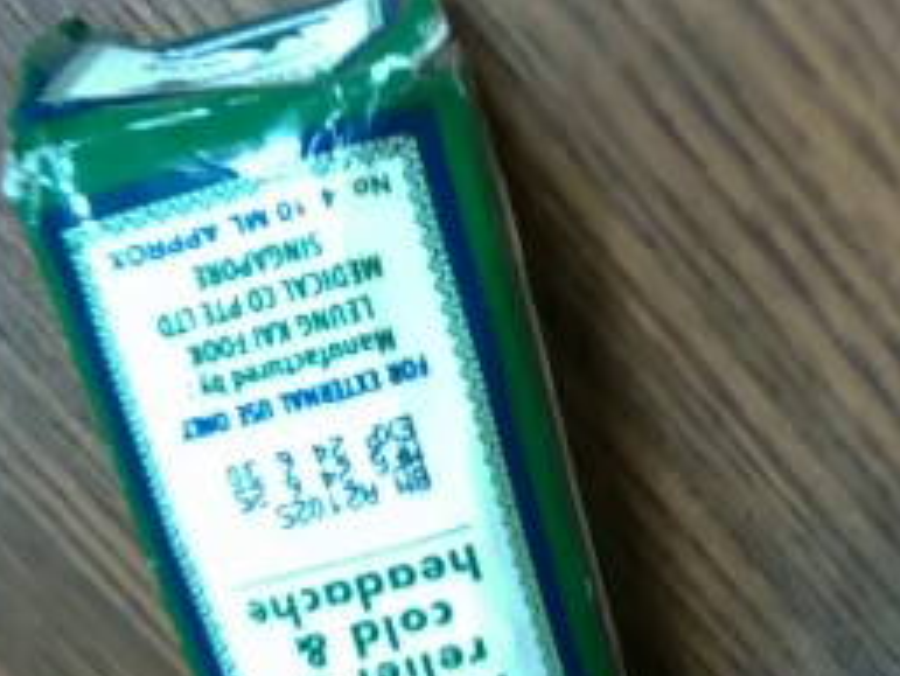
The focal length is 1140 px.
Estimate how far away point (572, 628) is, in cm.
7.9
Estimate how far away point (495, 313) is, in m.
0.074
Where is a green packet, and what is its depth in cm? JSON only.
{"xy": [253, 169], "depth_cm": 6.8}
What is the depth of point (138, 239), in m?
0.069
